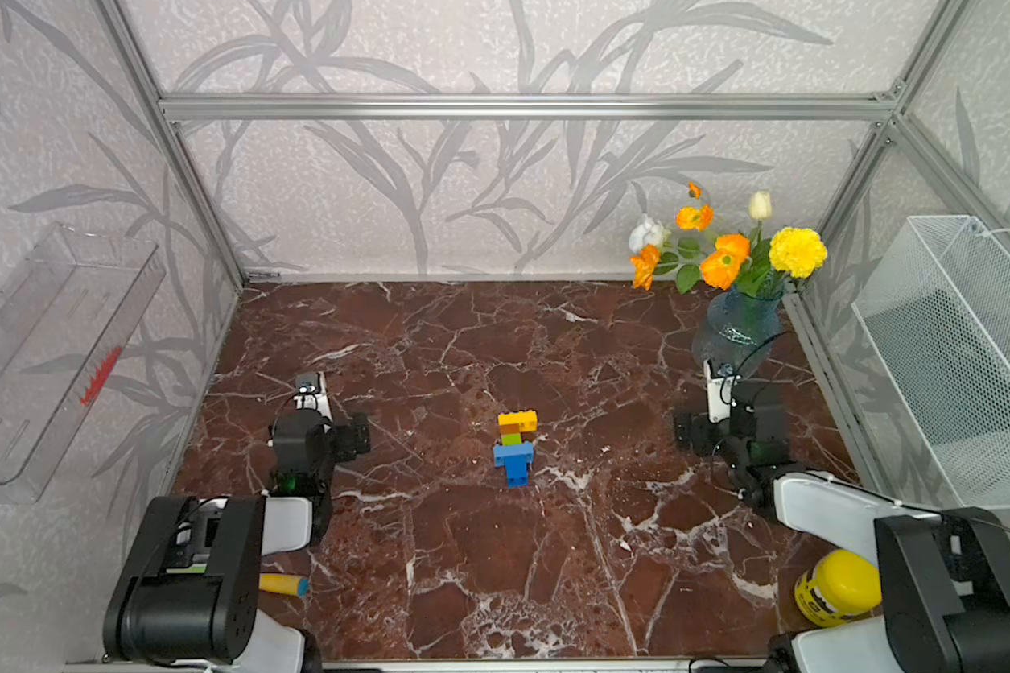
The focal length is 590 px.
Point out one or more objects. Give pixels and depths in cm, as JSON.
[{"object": "yellow long lego brick", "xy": [525, 421], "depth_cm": 99.4}, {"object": "red object in tray", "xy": [108, 364], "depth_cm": 70.1}, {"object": "clear plastic tray", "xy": [0, 400], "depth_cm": 68.6}, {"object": "orange yellow flower bouquet", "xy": [757, 264], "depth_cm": 88.9}, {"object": "blue glass vase", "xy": [735, 332], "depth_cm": 99.4}, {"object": "aluminium frame crossbar", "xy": [733, 106], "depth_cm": 98.0}]
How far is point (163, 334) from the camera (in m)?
1.013
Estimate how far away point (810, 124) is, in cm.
101.4
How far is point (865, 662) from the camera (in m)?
0.547
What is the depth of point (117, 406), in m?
0.899
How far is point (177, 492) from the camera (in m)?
0.945
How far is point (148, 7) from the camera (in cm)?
85.4
